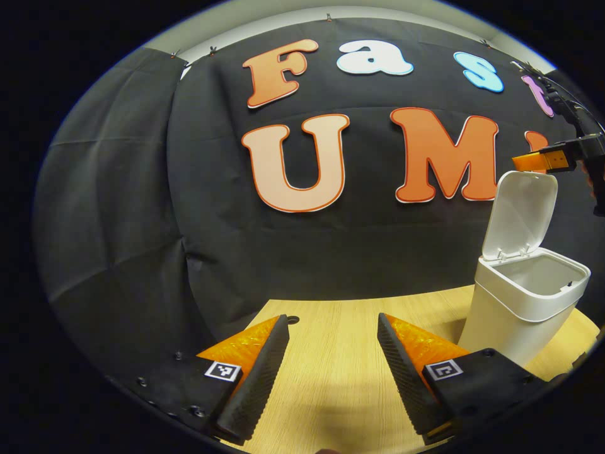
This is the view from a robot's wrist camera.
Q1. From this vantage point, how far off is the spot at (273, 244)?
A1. 70.2 cm.

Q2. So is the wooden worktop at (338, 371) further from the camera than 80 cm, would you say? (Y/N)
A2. N.

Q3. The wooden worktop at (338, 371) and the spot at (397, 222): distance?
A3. 54.2 cm.

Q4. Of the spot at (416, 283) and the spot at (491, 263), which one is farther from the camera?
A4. The spot at (416, 283).

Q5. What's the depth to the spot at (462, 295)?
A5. 58.9 cm.

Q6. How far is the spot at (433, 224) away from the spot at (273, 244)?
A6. 54.8 cm.

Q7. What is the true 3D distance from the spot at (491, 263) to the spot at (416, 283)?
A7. 41.4 cm.

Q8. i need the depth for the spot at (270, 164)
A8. 59.0 cm.

